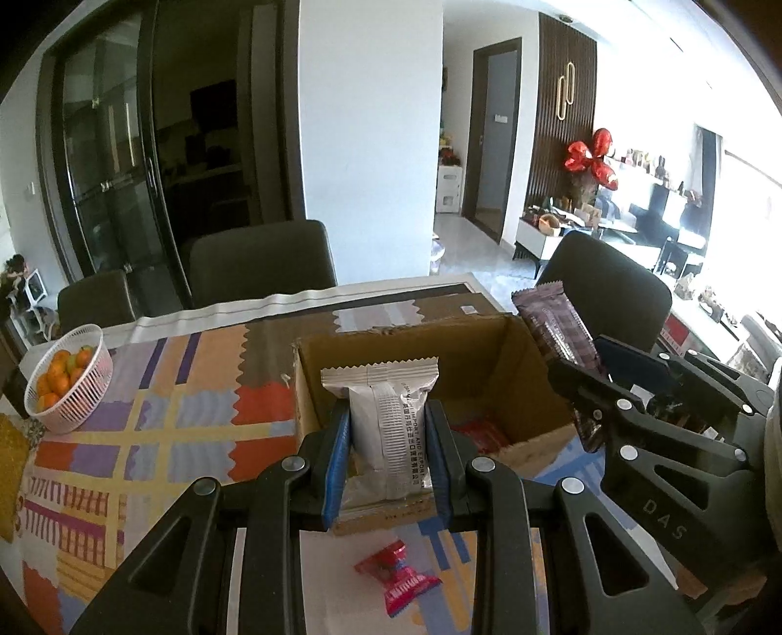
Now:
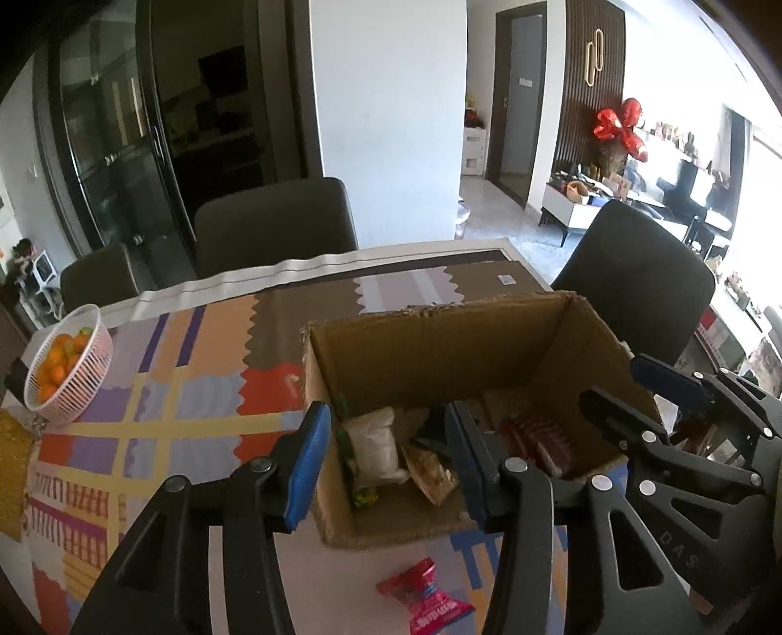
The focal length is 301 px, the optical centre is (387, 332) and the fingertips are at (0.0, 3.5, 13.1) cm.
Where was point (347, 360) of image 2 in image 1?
[327, 371]
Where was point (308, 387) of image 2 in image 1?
[299, 394]
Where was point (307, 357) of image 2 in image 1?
[296, 367]
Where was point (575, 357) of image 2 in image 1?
[514, 371]
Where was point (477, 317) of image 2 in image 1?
[428, 335]
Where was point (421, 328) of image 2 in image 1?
[384, 345]
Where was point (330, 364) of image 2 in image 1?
[313, 375]
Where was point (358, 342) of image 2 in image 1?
[335, 355]
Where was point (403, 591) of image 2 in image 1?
[378, 568]
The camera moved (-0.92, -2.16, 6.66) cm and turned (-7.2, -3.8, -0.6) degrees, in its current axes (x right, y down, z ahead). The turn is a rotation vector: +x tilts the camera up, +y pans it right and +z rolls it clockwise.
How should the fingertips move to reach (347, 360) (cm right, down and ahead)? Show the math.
Same point in image 1: (327, 371)
Lens distortion: small
Corrected for the turn = (327, 371) rotated by (7.2, 3.8, 0.6) degrees = (348, 332)
Disparity in y = 332 - 360 = -28 px
Pixels from centre = 332 - 332 = 0 px
Depth = (focal length * move down - pixels from centre * move ahead) / disparity = (301 * (-2.16) - 0 * 6.66) / (-28) = (-650.16 - 0) / (-28) = -650.16 / (-28) = 23.2 cm
Right of the camera = (x - centre x) * depth / focal length = (347 - 387) * 23.2 / 301 = -3.1 cm
Down from the camera = (y - centre y) * depth / focal length = (360 - 332) * 23.2 / 301 = 2.2 cm
Offset = (right, down, depth) - fingertips = (-3.1, 2.2, 23.2) - (0.0, 3.5, 13.1) = (-3.1, -1.3, 10.1) cm
Would the fingertips close on that exact spot? no
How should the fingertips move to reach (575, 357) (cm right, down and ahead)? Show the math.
Same point in image 1: (514, 371)
Lens distortion: too large to triangulate
Depth: about 24.0 cm
Right of the camera: about 17.4 cm
Down from the camera: about 2.3 cm
Offset = (right, down, depth) - fingertips = (17.4, 2.3, 24.0) - (0.0, 3.5, 13.1) = (17.4, -1.2, 10.9) cm
Would the fingertips close on that exact spot? no
